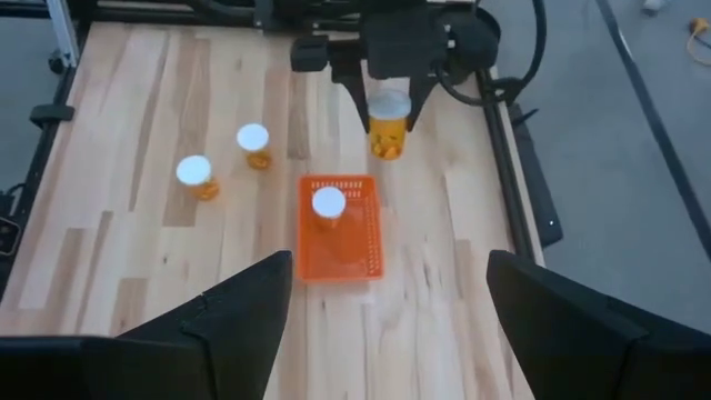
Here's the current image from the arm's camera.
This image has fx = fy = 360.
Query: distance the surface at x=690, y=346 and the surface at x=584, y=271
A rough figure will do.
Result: 172 centimetres
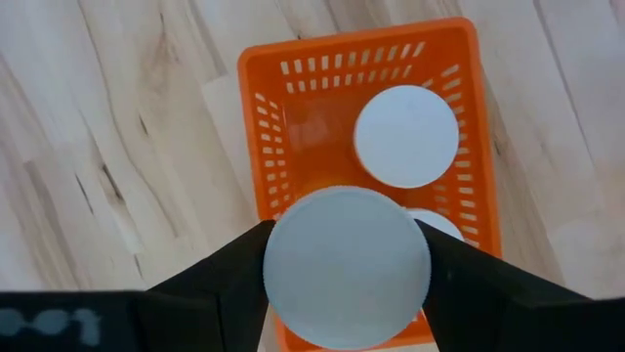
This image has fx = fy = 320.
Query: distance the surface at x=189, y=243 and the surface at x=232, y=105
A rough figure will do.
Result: 10 centimetres
